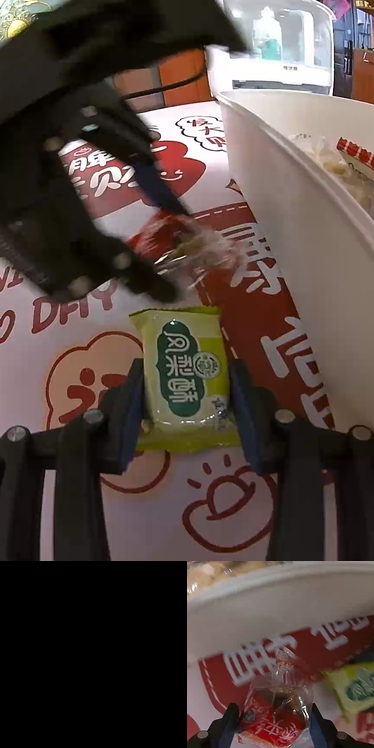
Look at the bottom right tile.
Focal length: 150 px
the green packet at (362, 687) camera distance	10.3 centimeters
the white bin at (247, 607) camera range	7.8 centimeters
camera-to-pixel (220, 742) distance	6.5 centimeters
